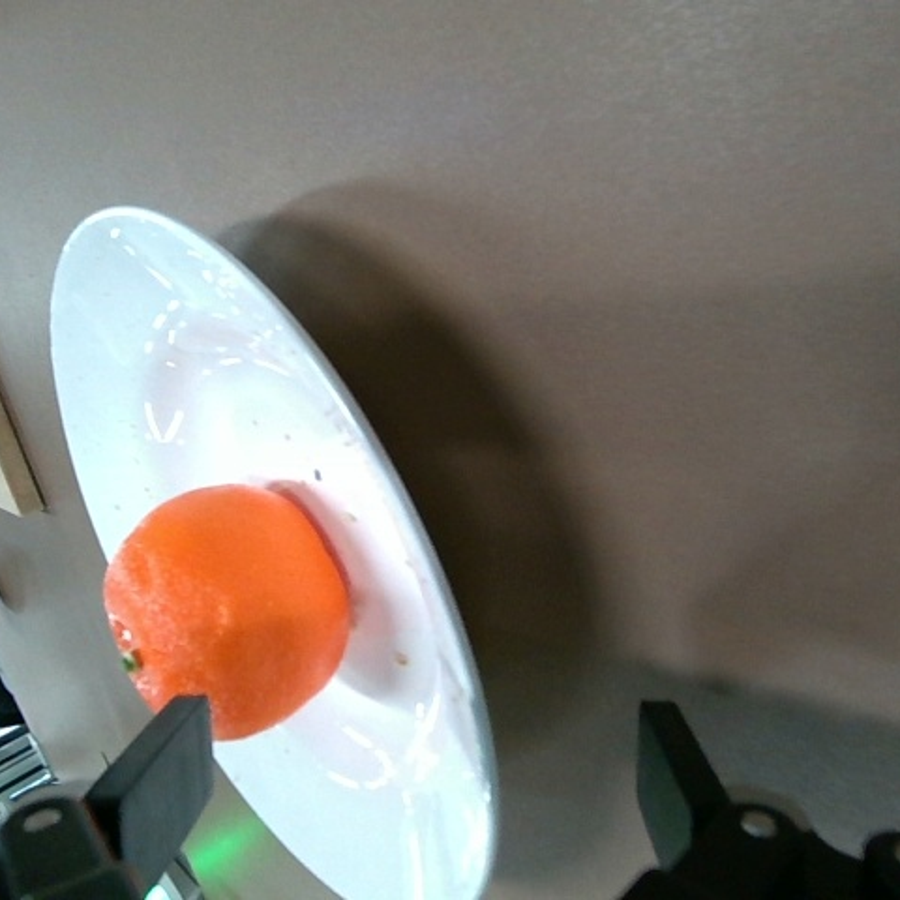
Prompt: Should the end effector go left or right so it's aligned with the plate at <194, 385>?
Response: left

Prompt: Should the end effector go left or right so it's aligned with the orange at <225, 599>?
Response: left

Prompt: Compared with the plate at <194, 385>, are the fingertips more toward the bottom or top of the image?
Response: bottom

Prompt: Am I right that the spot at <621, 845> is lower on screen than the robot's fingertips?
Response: yes

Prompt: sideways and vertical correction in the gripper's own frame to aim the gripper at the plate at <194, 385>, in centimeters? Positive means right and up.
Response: (-8.0, 7.3)

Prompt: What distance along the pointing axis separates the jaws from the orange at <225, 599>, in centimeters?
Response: 2.8

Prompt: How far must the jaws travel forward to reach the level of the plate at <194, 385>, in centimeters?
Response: 7.9

